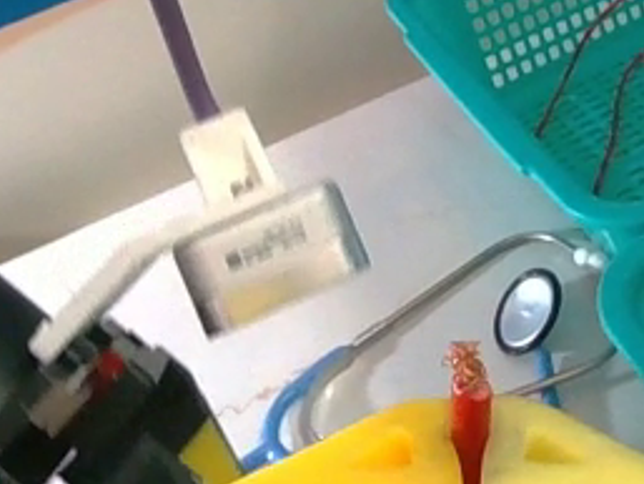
Guess how far point (18, 18) is from the lens. In inches, please.
25.3 inches.
Who's farther from the camera here, point (595, 442) or point (362, 410)?
Point (362, 410).
What's the distance from my viewpoint to point (48, 219) (inches)?
29.3 inches.
How far back from the lens is point (342, 164) (inches)?
25.2 inches.
please estimate depth for point (214, 43)
In inches, please.
27.1 inches.
Find the distance between point (414, 36) and the camera. In inches, please.
21.0 inches.
